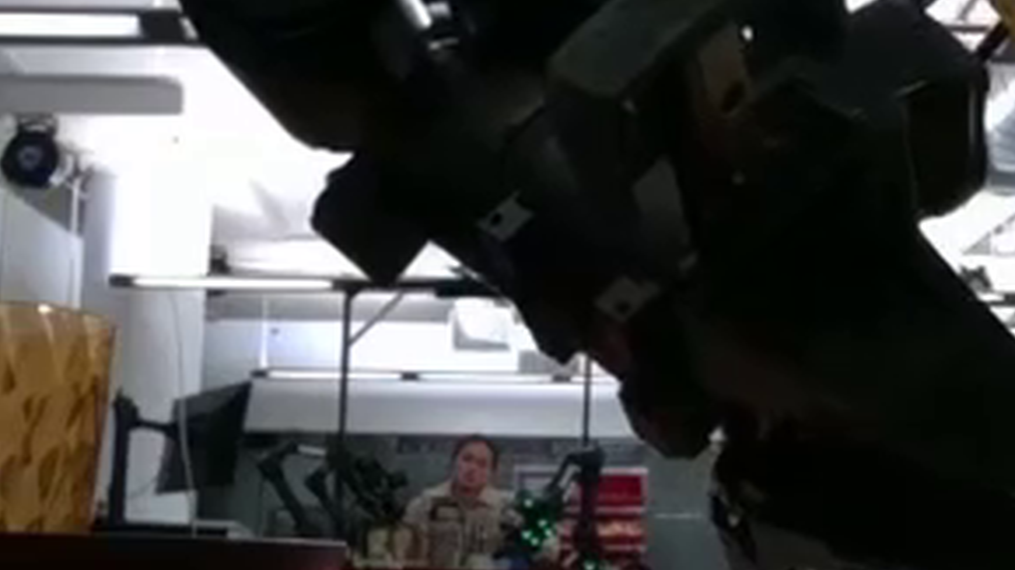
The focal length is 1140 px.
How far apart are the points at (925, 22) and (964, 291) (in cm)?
8.7
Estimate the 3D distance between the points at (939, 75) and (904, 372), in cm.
9.2
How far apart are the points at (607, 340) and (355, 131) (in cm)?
13.1
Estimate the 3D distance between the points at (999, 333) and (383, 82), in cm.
19.2
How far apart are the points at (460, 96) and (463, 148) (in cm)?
1.6
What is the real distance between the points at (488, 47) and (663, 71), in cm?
14.0
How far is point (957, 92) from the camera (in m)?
0.261
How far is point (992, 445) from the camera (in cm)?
19.4
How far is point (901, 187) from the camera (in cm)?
20.9
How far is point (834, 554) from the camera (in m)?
0.260
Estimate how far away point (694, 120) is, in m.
0.200
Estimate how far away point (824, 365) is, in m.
0.202
